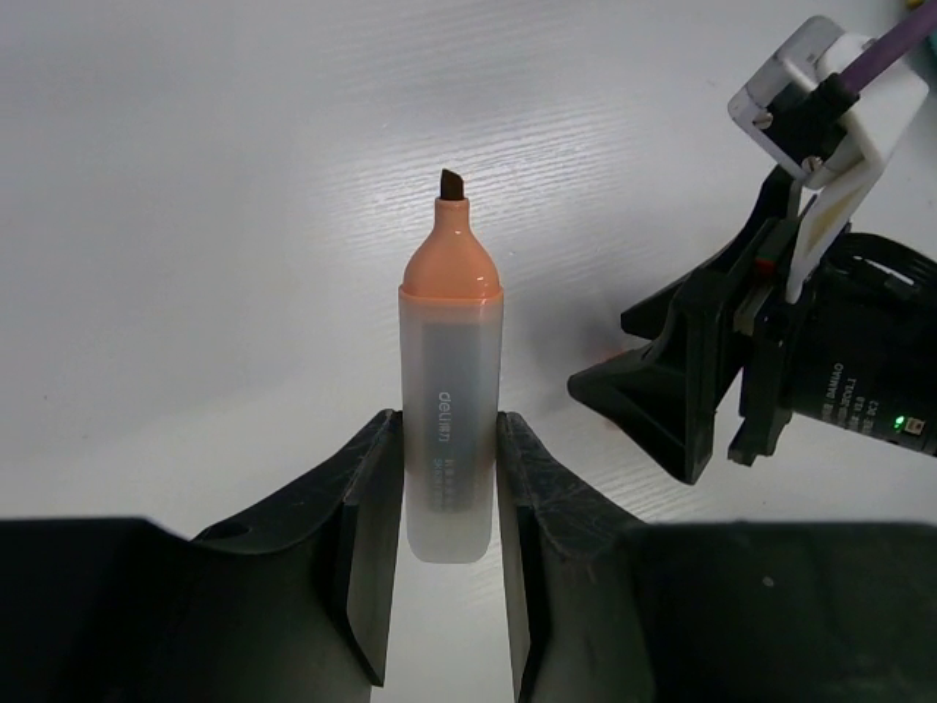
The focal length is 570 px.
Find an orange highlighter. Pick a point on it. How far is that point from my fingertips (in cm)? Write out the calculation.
Where the fingertips would meet: pixel (449, 422), depth: about 14.9 cm
Orange highlighter: pixel (450, 292), depth: about 12.3 cm
Ahead = object depth - fingertip depth = 12.3 - 14.9 = -2.6 cm
Right of the fingertips: about 0.1 cm
Down from the fingertips: about -3.1 cm
Straight-line distance = sqrt(ahead^2 + right^2 + down^2) = sqrt((-2.6)^2 + 0.1^2 + (-3.1)^2) = 4.0 cm
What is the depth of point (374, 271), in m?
0.296
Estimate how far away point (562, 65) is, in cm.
32.6
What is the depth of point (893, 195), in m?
0.373
